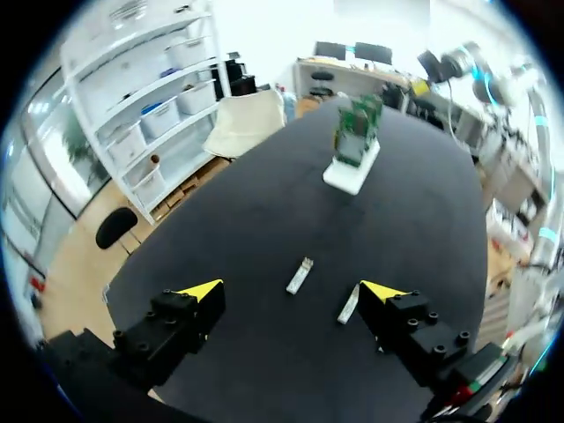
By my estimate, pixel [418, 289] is 0.8 feet from the camera.
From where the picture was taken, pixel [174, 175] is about 4.5 feet away.
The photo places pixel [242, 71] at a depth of 4.5 feet.
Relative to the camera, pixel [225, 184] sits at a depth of 1.3 feet.
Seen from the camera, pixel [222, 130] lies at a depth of 4.0 feet.
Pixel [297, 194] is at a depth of 1.2 feet.
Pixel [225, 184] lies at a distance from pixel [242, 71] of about 5.5 feet.
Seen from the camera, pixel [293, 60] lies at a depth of 7.0 feet.
